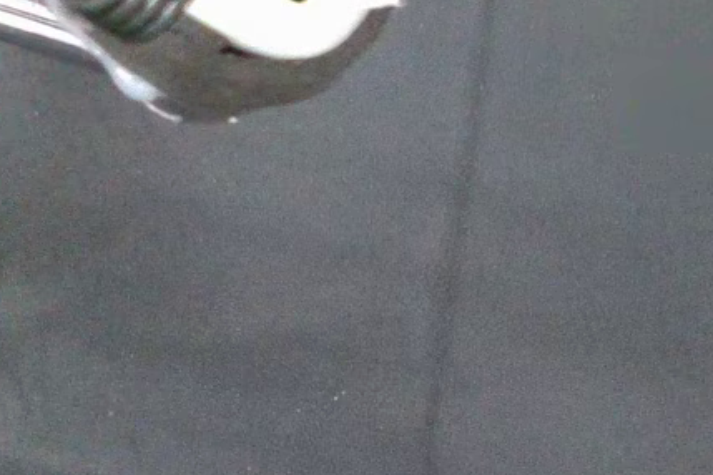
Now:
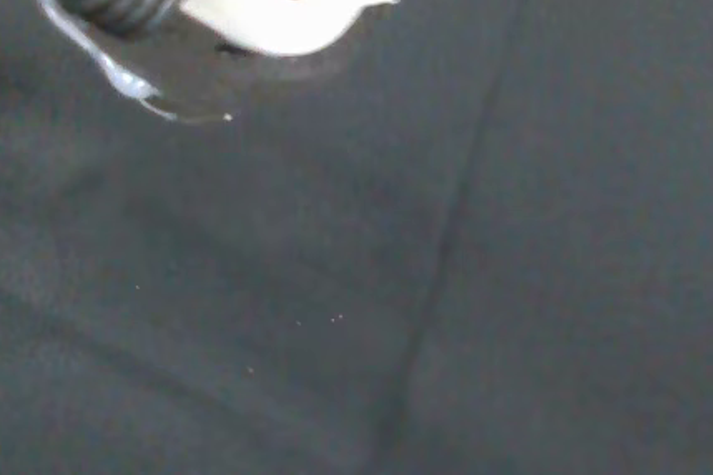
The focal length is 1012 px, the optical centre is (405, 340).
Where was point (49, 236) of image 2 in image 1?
[8, 384]
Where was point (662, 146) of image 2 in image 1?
[691, 136]
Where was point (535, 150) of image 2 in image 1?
[537, 176]
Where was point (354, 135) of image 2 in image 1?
[324, 212]
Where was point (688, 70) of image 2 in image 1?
[702, 56]
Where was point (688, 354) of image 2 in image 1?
out of view
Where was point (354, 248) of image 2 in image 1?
[346, 319]
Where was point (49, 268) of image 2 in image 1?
[11, 413]
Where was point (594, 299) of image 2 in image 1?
[649, 306]
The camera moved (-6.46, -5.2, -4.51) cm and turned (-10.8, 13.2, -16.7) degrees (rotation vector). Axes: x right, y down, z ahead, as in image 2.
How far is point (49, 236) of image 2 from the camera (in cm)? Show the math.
Same point in image 1: (8, 384)
Lens distortion: small
With the camera's turn undone = (8, 384) rotated by (10.8, -13.2, 16.7) degrees = (-269, 15)
Shift in x = -269 - 49 = -318 px
Pixels from centre = -269 - 405 = -674 px
Depth = (focal length * move right - pixels from centre * move ahead) / shift = (1012 * (-6.46) - (-674) * (-4.51)) / (-318) = (-6537.52 - 3039.74) / (-318) = -9577.26 / (-318) = 30.1 cm
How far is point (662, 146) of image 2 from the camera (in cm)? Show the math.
Same point in image 1: (691, 136)
Lens distortion: small
With the camera's turn undone = (691, 136) rotated by (10.8, -13.2, 16.7) degrees = (535, 3)
Shift in y = 3 - 146 = -143 px
Pixels from centre = 3 - 340 = -337 px
Depth = (focal length * move down - pixels from centre * move ahead) / shift = (1012 * (-5.2) - (-337) * (-4.51)) / (-143) = (-5262.4 - 1519.87) / (-143) = -6782.27 / (-143) = 47.4 cm
